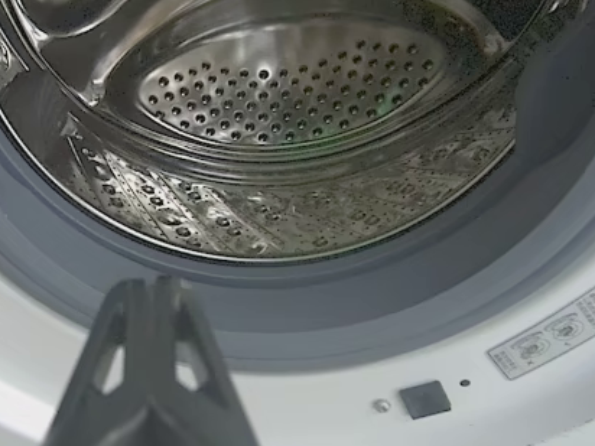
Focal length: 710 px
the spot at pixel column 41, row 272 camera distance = 14 inches.
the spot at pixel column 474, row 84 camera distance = 28 inches.
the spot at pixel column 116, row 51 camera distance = 27 inches.
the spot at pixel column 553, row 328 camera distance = 15 inches.
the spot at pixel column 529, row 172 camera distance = 15 inches.
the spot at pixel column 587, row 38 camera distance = 14 inches.
